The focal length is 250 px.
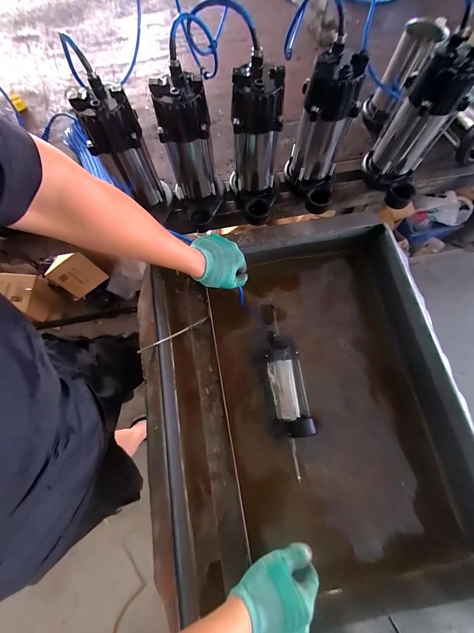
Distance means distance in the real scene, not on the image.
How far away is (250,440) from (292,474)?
0.108m

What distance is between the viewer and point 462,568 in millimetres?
448

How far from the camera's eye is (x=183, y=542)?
0.418 m

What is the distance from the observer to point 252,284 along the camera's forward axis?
73.1 cm

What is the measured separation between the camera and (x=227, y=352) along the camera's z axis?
61.5cm

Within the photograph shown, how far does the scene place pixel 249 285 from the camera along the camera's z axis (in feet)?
2.407

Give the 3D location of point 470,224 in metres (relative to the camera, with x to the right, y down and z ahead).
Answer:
(1.185, -0.465, 1.247)

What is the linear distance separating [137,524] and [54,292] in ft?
3.585

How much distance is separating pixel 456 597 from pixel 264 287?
0.700 metres

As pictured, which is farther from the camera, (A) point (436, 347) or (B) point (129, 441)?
(B) point (129, 441)

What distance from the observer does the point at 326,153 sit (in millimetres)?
516

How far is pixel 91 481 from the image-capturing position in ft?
1.295

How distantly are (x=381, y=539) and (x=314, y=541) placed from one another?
151 mm

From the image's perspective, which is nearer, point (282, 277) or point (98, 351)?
point (98, 351)

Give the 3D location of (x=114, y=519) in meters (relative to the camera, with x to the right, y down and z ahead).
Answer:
(-0.491, 0.810, 0.983)

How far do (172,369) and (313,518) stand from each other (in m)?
0.527

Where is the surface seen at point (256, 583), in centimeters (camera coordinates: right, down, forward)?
(2.6, 35.1, 32.4)

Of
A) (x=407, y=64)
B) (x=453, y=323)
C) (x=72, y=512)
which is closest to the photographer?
(x=72, y=512)

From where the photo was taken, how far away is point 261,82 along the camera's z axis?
388mm

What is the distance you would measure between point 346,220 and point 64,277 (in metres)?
1.183

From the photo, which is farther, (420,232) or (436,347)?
(420,232)

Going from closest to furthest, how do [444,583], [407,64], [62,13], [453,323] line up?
[444,583] < [407,64] < [62,13] < [453,323]

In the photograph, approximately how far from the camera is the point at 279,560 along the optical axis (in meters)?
0.340
